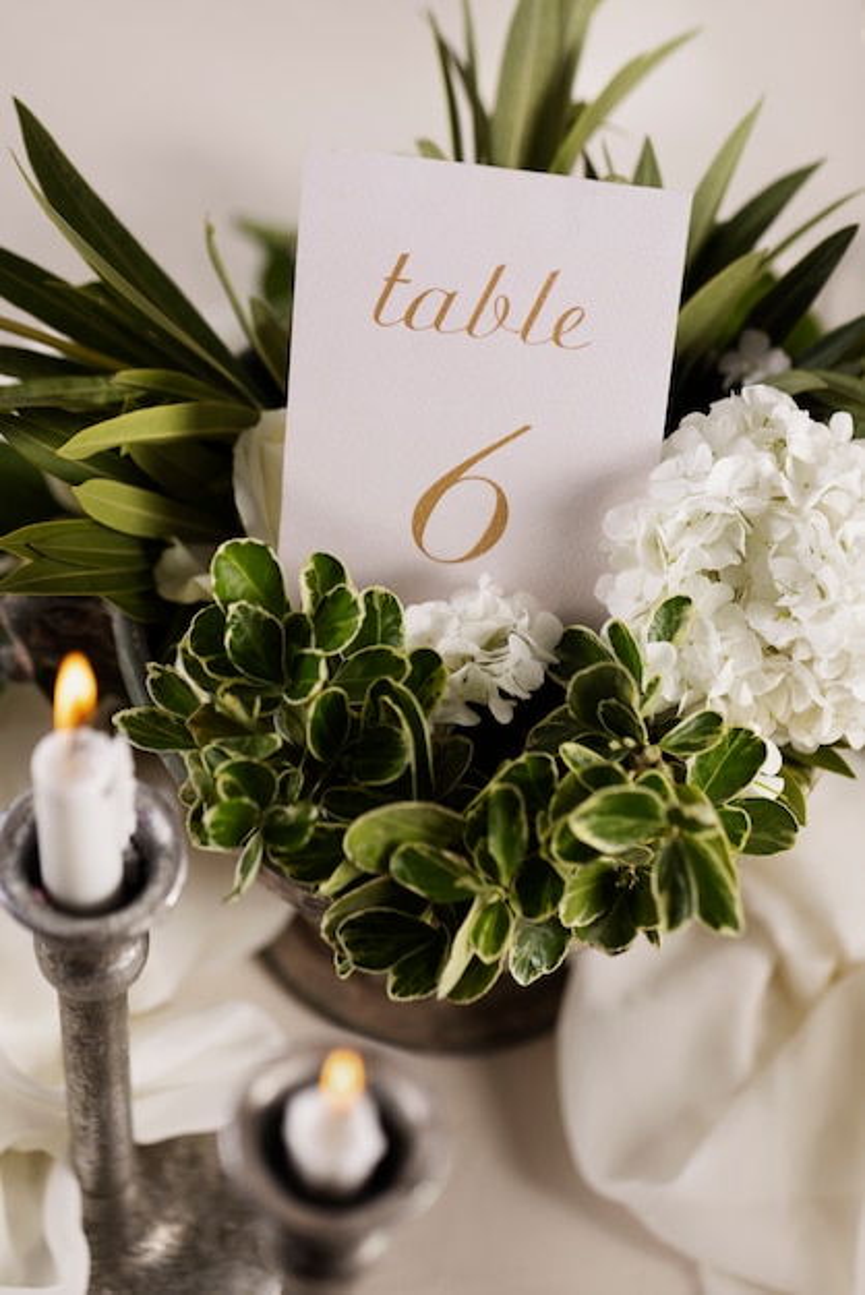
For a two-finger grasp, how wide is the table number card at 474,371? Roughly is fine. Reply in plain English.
Probably around 5 inches.

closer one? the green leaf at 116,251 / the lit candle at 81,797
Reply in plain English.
Looks like the lit candle.

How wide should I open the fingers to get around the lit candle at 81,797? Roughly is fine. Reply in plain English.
I'd say 1 inch.

